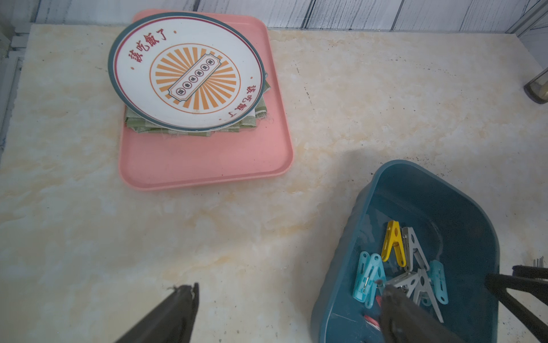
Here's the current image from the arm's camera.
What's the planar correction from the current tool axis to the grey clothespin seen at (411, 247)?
0.178 m to the right, 0.104 m down
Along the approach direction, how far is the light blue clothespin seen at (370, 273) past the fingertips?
0.097 m
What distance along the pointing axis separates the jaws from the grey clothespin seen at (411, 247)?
0.130 m
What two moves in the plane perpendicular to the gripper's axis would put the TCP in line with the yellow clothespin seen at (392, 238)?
0.151 m to the right, 0.093 m down
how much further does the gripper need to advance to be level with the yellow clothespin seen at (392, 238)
0.132 m
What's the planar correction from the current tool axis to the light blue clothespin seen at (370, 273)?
0.110 m to the right, 0.111 m down
